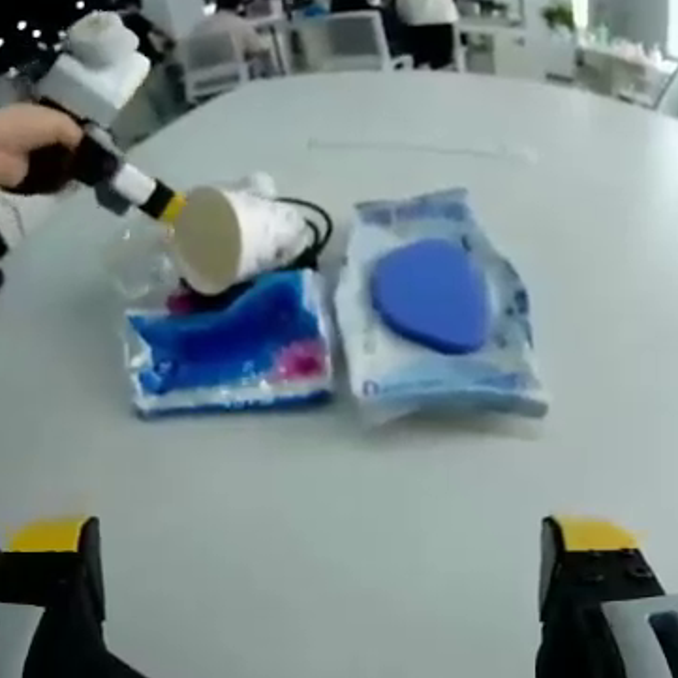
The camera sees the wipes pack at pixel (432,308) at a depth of 24.3 cm.
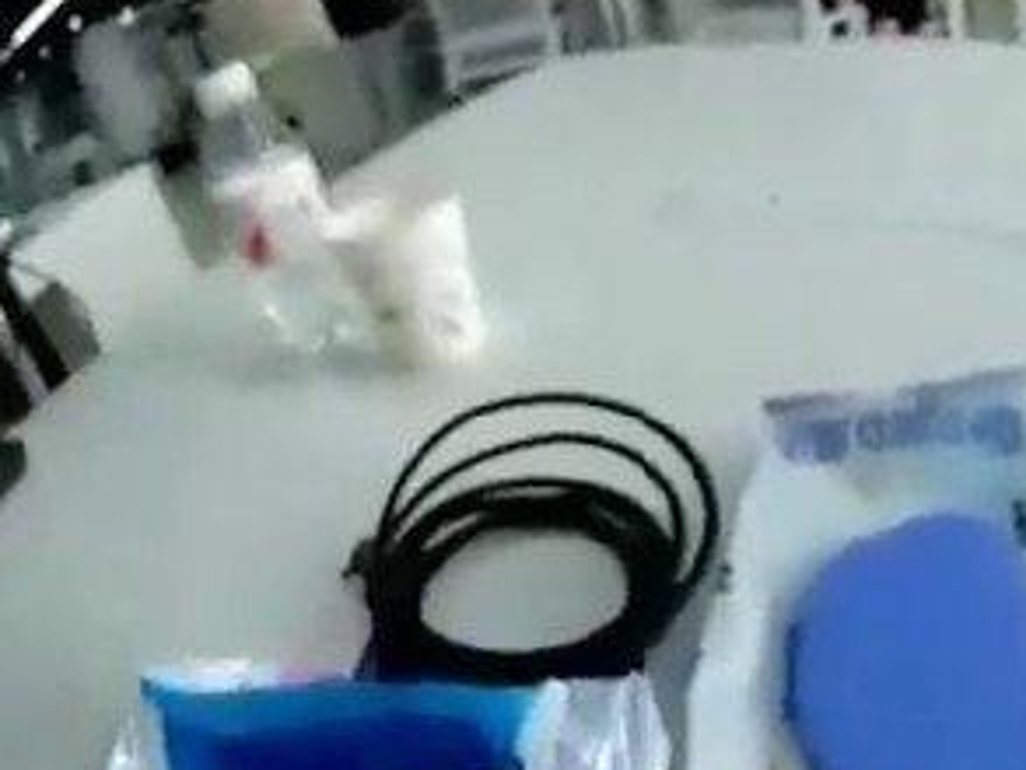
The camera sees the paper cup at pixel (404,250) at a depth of 32.7 cm.
